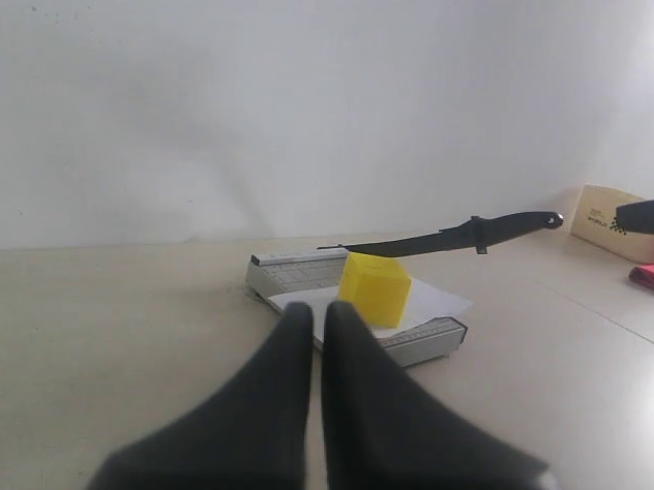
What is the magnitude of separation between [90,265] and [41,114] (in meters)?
0.186

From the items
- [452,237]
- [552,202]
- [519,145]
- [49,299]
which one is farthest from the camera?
[552,202]

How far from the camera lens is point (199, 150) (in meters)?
0.695

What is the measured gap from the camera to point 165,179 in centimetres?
68.3

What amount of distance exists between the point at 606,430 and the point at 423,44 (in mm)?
634

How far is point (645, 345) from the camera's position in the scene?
78.2 cm

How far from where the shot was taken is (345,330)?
0.328ft

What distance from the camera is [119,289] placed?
1.905ft

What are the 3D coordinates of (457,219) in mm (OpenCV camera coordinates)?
(300, -59, 1147)

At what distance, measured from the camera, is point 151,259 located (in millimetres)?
668

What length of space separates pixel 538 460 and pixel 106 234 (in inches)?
22.46

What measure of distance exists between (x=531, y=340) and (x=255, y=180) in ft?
1.525

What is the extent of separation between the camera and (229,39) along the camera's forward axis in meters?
0.650

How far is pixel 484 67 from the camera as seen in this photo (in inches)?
38.20

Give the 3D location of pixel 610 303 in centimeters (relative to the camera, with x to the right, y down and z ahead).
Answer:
(51.2, 10.5, 92.6)

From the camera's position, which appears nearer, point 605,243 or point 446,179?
point 446,179

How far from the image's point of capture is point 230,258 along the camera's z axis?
28.69 inches

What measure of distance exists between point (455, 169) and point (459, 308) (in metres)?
0.481

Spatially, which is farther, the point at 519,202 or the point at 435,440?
the point at 519,202

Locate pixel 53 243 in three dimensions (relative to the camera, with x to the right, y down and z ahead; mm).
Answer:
(-348, -2, 635)

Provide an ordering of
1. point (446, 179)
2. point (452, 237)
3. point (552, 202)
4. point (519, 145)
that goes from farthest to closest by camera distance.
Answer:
1. point (552, 202)
2. point (519, 145)
3. point (446, 179)
4. point (452, 237)

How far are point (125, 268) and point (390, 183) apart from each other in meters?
0.521

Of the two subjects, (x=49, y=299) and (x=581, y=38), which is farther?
(x=581, y=38)
